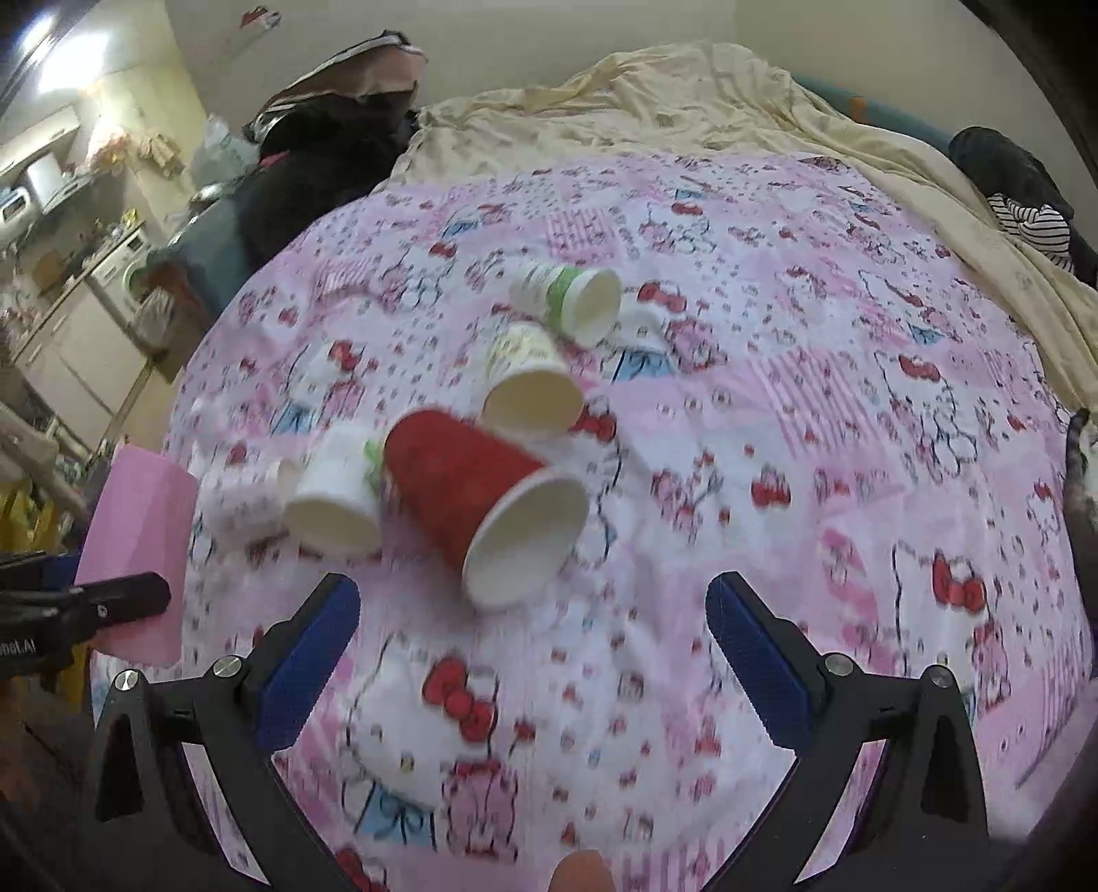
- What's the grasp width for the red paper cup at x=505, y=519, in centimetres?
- 6.9 centimetres.
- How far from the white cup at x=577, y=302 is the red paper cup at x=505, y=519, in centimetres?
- 20.1 centimetres.
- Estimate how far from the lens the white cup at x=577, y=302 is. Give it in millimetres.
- 325 millimetres.
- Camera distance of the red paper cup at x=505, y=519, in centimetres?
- 20.8 centimetres.
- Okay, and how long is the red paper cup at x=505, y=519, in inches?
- 5.0 inches.
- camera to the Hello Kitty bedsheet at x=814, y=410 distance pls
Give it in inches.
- 10.4 inches.
